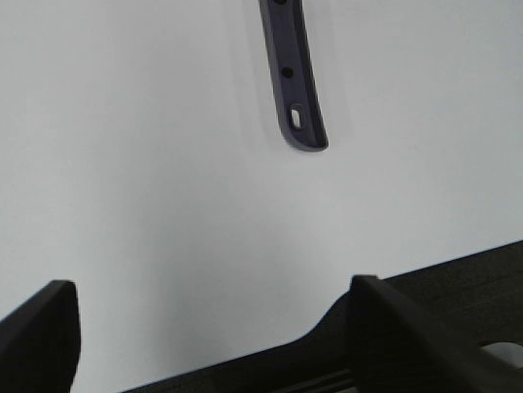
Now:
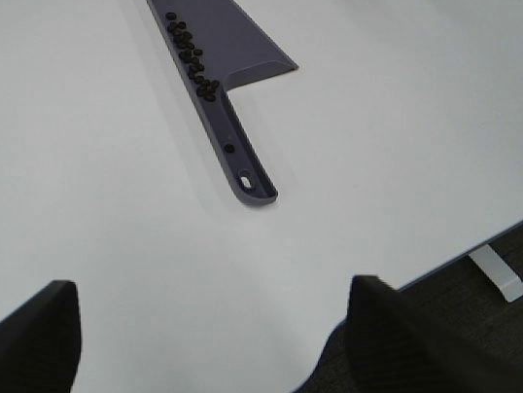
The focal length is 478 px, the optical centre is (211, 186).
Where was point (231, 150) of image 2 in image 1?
[289, 75]
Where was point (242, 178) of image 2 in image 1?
[293, 112]
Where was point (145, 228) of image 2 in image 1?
[179, 146]
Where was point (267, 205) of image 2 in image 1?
[314, 152]
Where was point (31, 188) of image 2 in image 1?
[63, 70]
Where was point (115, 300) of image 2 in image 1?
[138, 217]
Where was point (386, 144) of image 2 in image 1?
[460, 105]
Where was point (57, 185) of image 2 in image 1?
[92, 73]
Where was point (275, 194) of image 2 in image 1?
[325, 144]
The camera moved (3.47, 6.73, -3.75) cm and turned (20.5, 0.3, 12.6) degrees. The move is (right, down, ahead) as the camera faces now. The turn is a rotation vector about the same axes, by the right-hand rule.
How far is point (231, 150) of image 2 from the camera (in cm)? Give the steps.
Same point in image 1: (289, 75)
Lens distortion: small
Corrected for the turn = (289, 75) rotated by (-20.5, -0.3, -12.6) degrees = (278, 233)
Shift in y = 233 - 150 = 83 px
Pixels from centre = 233 - 186 = 47 px
Depth = (focal length * move down - pixels from centre * move ahead) / shift = (478 * 6.73 - 47 * (-3.75)) / 83 = (3216.94 - (-176.25)) / 83 = 3393.19 / 83 = 40.9 cm
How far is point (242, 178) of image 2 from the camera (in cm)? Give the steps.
Same point in image 1: (293, 112)
Lens distortion: small
Corrected for the turn = (293, 112) rotated by (-20.5, -0.3, -12.6) degrees = (291, 267)
Shift in y = 267 - 178 = 89 px
Pixels from centre = 267 - 186 = 81 px
Depth = (focal length * move down - pixels from centre * move ahead) / shift = (478 * 6.73 - 81 * (-3.75)) / 89 = (3216.94 - (-303.75)) / 89 = 3520.69 / 89 = 39.6 cm
